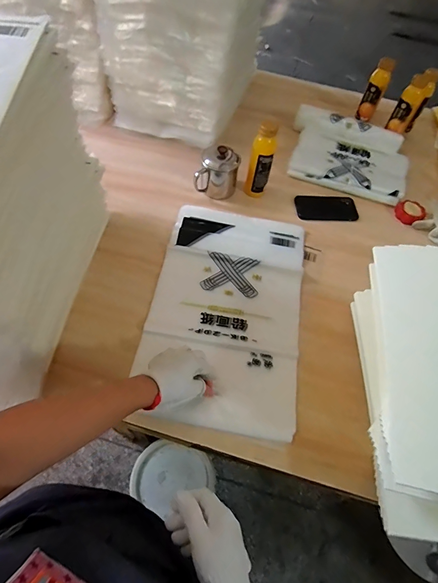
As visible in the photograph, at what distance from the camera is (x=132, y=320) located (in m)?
0.63

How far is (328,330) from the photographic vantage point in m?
0.66

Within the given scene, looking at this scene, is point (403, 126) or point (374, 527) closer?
point (403, 126)

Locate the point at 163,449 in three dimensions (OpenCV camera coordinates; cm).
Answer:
(-16.9, 47.8, 102.7)

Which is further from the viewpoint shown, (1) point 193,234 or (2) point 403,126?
(2) point 403,126

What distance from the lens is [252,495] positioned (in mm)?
1156

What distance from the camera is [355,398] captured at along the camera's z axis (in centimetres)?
57.9

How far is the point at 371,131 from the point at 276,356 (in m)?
0.70

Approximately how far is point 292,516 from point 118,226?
1.08m

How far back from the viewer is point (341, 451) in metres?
0.54

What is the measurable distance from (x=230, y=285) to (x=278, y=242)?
16.1cm

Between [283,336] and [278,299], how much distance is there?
0.08 m

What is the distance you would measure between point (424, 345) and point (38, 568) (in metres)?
0.53

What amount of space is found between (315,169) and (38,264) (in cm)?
67.7

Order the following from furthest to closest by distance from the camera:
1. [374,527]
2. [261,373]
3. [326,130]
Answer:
1. [374,527]
2. [326,130]
3. [261,373]

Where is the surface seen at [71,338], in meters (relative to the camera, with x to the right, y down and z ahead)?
(-0.260, 0.083, 0.598)

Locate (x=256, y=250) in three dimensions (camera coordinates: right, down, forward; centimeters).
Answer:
(8.1, -8.9, 73.1)

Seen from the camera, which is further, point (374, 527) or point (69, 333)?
point (374, 527)

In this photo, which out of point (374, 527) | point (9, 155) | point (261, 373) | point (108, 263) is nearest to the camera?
point (9, 155)

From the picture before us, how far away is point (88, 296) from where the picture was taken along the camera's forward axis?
0.65 metres

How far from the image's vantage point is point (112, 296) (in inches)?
25.53

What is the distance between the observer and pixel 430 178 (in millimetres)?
909

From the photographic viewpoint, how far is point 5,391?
42.2 centimetres
